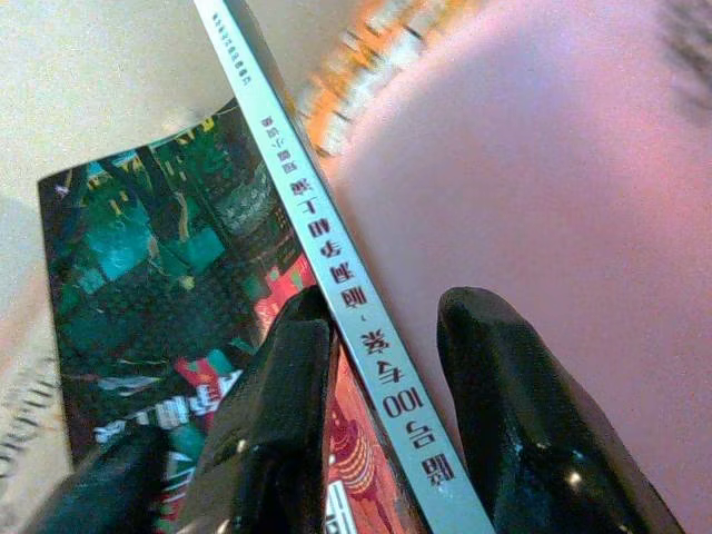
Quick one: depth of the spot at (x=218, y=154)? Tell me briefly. The spot at (x=218, y=154) sits 16.7cm from the camera.
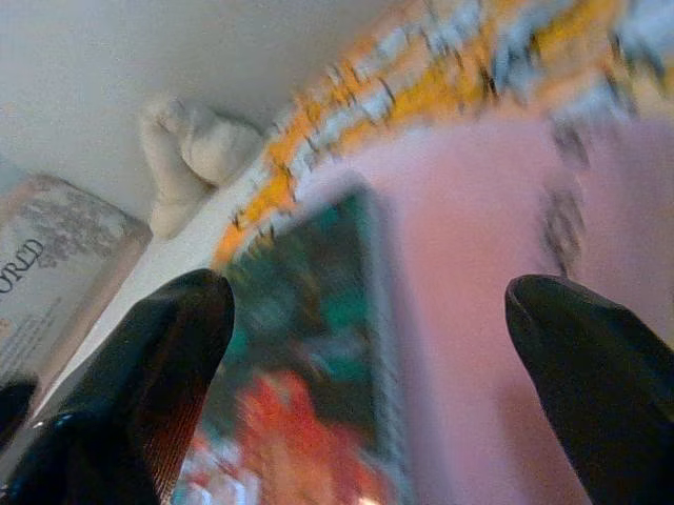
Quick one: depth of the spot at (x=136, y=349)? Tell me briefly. The spot at (x=136, y=349) sits 6.6cm from the camera.
